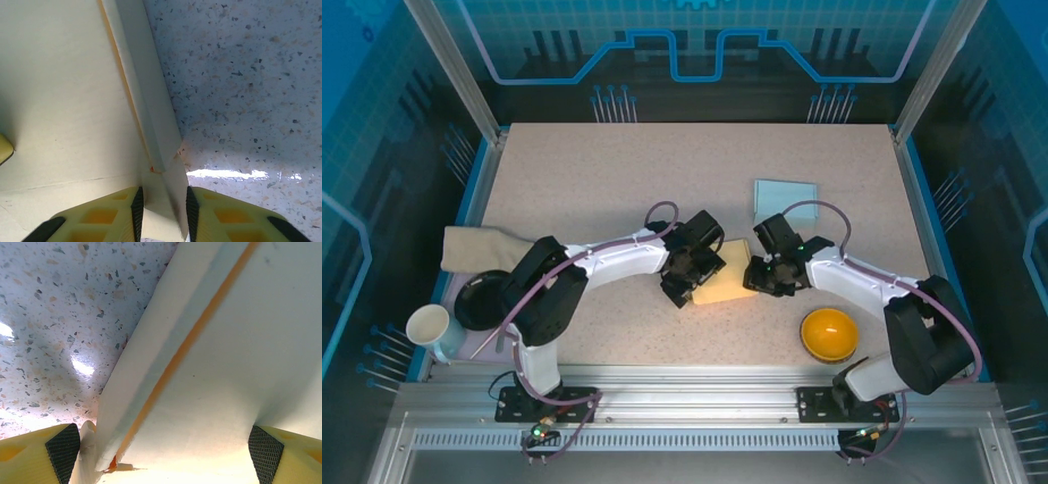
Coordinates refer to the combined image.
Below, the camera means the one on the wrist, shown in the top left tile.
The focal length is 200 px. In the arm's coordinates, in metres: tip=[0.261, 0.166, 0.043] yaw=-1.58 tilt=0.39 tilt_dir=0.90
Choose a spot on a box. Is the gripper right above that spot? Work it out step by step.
Box: at (163, 202)
Going straight down, the gripper lands at: (166, 192)
Gap right in the image ≈ -0.002 m
Gap up in the image ≈ -0.005 m
Image right, in the arm's axes = (cos(yaw), sin(yaw)) = (cos(-1.58), sin(-1.58)) = (-0.009, -1.000)
Image up, in the arm's axes = (-sin(yaw), cos(yaw)) = (1.000, -0.009)
Move = gap right × image right + gap up × image up = -0.002 × (-0.009, -1.000) + (-0.005) × (1.000, -0.009) = (-0.005, 0.002) m
New position = tip + move = (0.261, 0.166) + (-0.005, 0.002) = (0.256, 0.168) m
Length of the move = √((-0.005)² + 0.002²) = 0.005 m
Lined up (within 0.02 m)? 0.005 < 0.02, so yes
